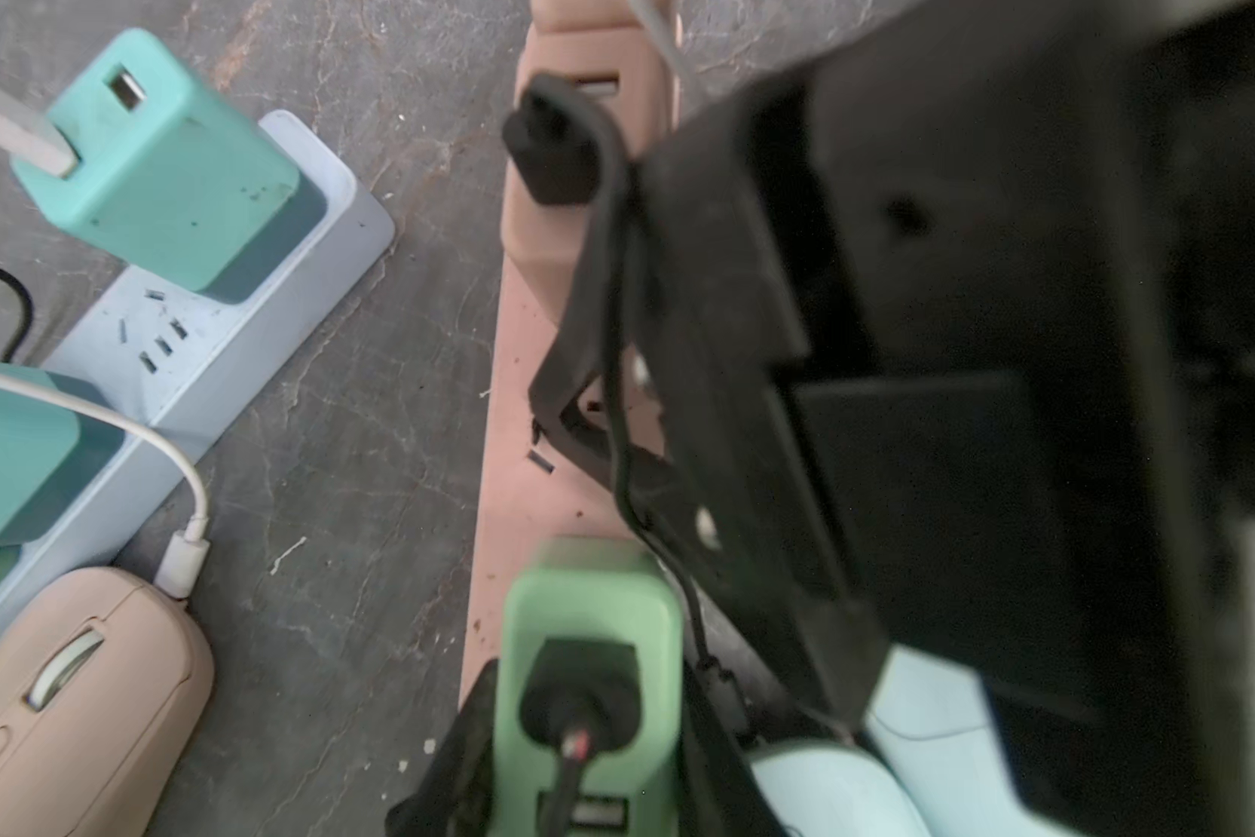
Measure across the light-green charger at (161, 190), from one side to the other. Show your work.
Real span ~ 4.0 cm
Edges: (109, 251), (233, 108)
Span in the image = sqrt((233 - 109)**2 + (251 - 108)**2) = 189 px
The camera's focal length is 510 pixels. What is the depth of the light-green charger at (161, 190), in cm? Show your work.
Distance = focal length * real span / span in the image = 510 * 4.0 / 189 = 10.8 cm
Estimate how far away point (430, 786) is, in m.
0.064
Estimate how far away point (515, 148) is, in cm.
8.0
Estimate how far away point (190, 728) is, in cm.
15.2
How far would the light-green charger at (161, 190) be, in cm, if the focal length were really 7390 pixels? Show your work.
Distance = focal length * real span / span in the image = 7390 * 4.0 / 189 = 156.4 cm
